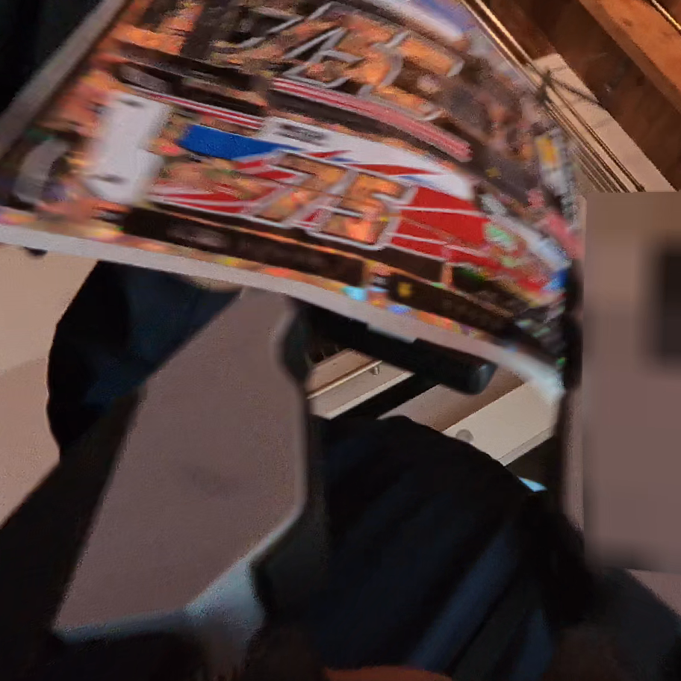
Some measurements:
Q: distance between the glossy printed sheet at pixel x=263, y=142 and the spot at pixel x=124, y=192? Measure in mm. 28 millimetres
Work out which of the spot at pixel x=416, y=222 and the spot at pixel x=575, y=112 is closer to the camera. the spot at pixel x=416, y=222
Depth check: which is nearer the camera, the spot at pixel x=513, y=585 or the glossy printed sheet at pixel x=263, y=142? the glossy printed sheet at pixel x=263, y=142
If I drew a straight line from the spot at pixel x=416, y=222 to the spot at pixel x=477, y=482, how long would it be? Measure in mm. 332 millimetres
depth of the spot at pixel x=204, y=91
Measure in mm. 128 millimetres
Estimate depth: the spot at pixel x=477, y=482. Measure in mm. 413 millimetres
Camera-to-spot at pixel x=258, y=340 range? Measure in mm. 105 millimetres
